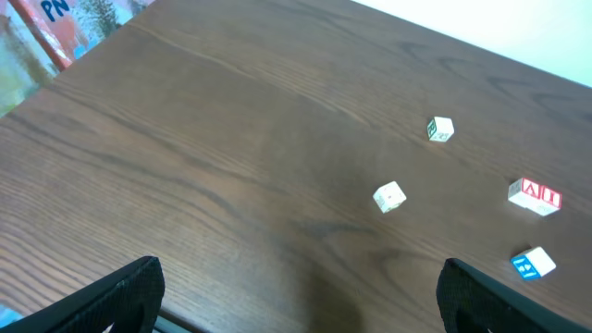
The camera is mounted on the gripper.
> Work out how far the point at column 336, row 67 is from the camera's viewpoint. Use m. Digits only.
0.587
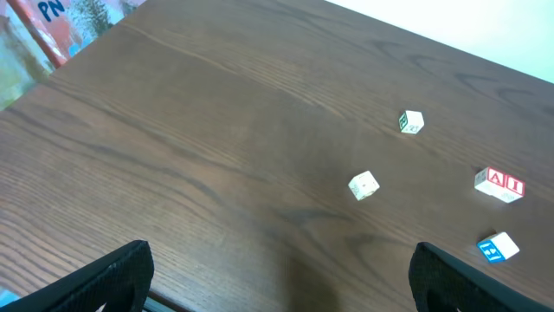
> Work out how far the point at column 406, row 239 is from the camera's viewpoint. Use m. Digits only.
0.419
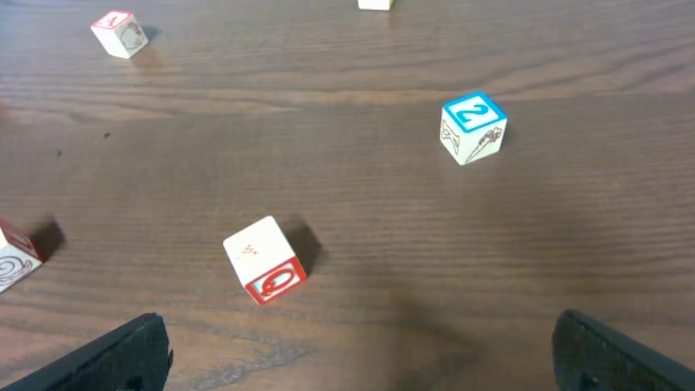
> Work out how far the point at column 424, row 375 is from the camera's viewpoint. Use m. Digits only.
0.187
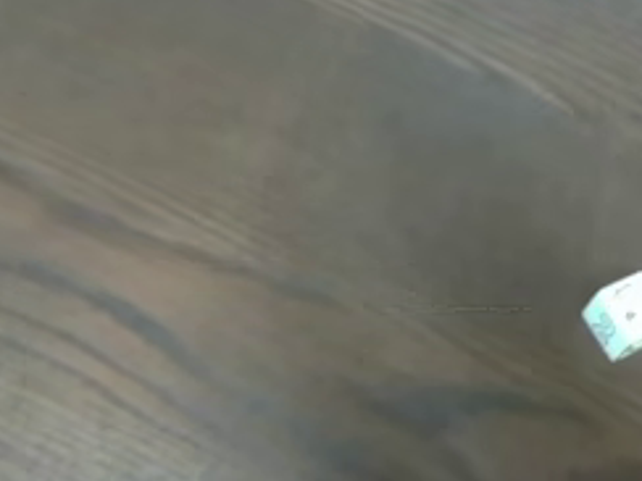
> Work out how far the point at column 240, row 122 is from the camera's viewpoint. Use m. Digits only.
0.492
